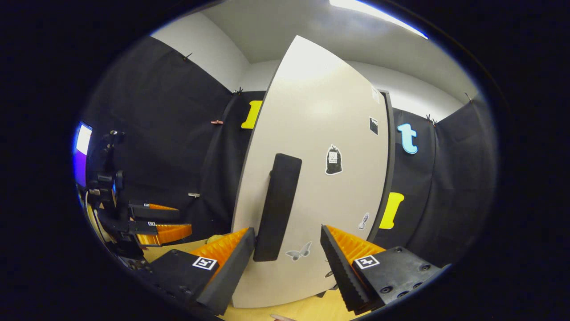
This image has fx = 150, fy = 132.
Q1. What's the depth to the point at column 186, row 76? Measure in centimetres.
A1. approx. 76.7 cm

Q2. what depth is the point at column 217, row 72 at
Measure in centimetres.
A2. approx. 137.7 cm

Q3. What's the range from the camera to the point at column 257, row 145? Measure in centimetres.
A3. approx. 14.0 cm

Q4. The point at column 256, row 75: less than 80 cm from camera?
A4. no

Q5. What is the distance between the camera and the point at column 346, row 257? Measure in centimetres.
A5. approx. 7.5 cm

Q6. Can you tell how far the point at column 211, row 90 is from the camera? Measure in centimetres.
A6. approx. 103.0 cm

